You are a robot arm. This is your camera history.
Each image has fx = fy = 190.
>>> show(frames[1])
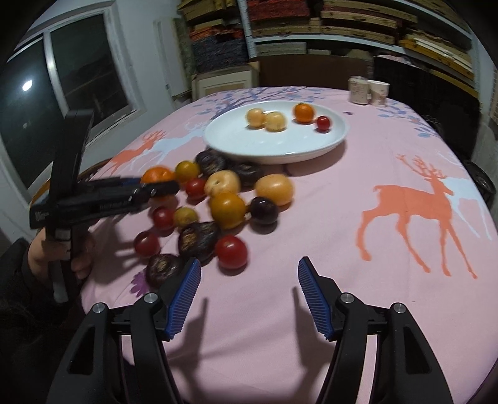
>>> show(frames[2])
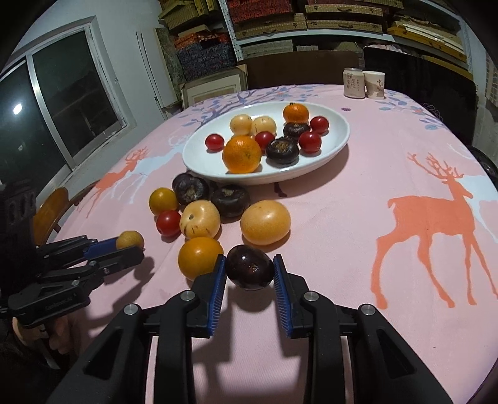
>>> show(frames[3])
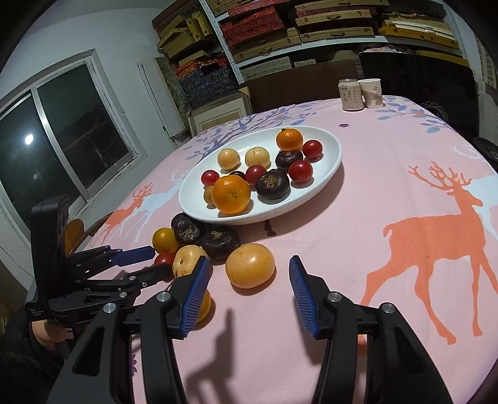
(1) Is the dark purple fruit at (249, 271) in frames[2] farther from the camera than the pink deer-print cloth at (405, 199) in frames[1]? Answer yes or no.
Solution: no
